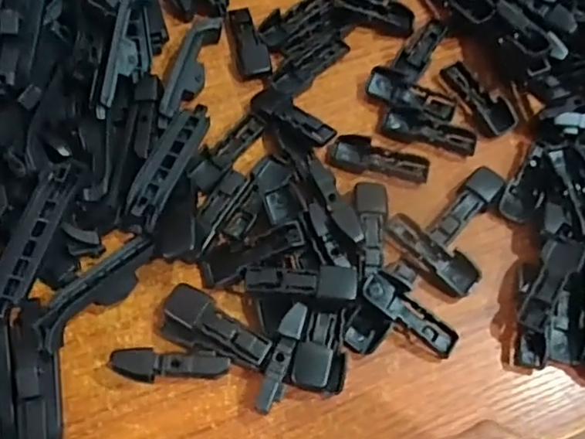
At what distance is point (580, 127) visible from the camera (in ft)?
1.02

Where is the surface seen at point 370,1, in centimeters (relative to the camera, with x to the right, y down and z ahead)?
(4.6, -12.9, 34.9)

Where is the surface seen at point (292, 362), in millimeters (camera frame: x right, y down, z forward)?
(0, 62, 257)

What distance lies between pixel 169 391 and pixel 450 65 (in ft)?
0.78

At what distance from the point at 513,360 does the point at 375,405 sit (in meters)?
0.07

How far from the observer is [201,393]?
26.4cm

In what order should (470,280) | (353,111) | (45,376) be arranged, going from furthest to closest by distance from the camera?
(353,111)
(470,280)
(45,376)

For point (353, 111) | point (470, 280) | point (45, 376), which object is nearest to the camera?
point (45, 376)

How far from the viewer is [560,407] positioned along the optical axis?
0.27 metres

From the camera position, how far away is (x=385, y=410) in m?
0.26

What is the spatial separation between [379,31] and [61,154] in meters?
0.20

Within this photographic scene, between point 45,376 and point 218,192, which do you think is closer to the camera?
point 45,376

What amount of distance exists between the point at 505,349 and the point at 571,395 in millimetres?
34

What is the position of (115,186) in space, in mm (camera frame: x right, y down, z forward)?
(-85, -16, 285)

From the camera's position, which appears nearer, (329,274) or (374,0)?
(329,274)

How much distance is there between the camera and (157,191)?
0.938 ft

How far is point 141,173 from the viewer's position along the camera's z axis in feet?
0.95

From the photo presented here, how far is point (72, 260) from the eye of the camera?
0.28m

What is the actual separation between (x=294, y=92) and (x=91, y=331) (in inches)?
6.53

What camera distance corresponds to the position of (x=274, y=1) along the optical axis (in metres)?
0.36

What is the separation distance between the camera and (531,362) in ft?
0.90
